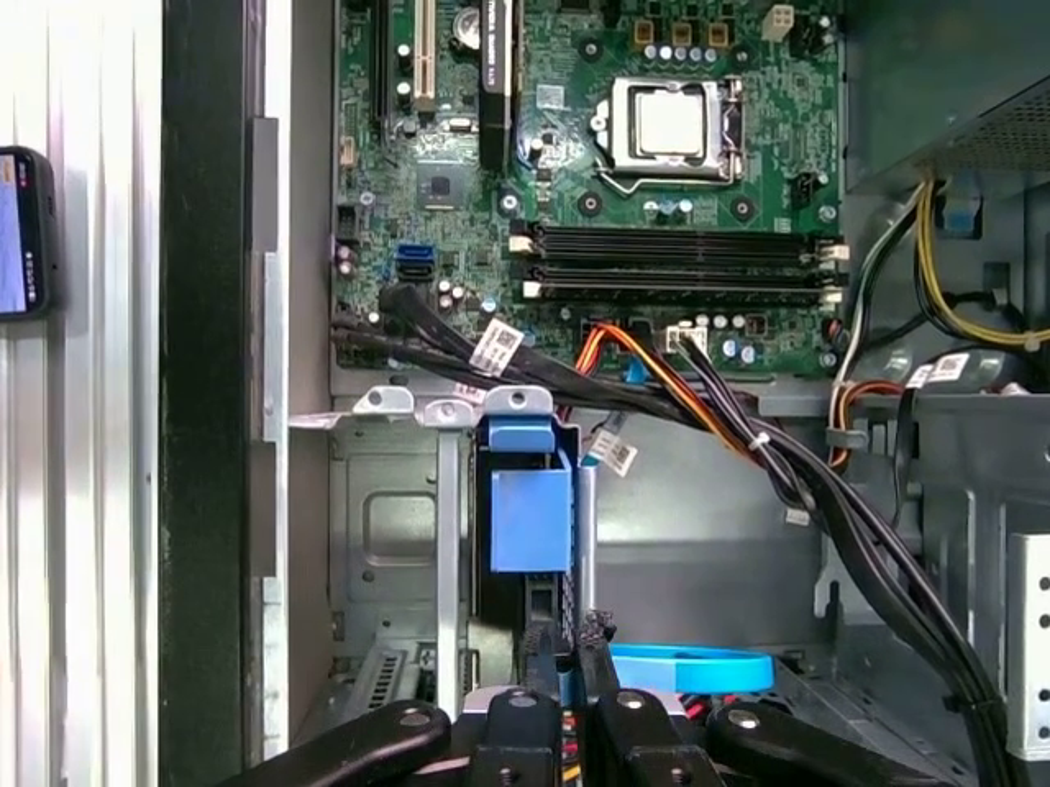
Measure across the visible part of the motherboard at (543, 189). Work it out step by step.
Physical size ≈ 24.2 cm
Edges: (338, 189), (837, 189)
Apparent size = 837 − 338 = 499 px
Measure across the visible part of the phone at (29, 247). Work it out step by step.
Physical size ≈ 7.8 cm
Edges: (29, 150), (29, 318)
Apparent size = 318 − 150 = 168 px
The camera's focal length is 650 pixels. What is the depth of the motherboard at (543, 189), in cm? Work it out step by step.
Depth = focal length × physical size / apparent size = 650 × 24.2 / 499 = 31.5 cm
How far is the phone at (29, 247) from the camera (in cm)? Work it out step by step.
Depth = focal length × physical size / apparent size = 650 × 7.8 / 168 = 30.2 cm
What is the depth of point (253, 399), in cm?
14.9
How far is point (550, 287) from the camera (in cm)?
28.7
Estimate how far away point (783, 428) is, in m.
0.329
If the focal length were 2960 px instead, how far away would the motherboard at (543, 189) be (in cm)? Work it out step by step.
Depth = focal length × physical size / apparent size = 2960 × 24.2 / 499 = 143.6 cm
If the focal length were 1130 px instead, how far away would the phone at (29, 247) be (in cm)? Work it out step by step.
Depth = focal length × physical size / apparent size = 1130 × 7.8 / 168 = 52.5 cm
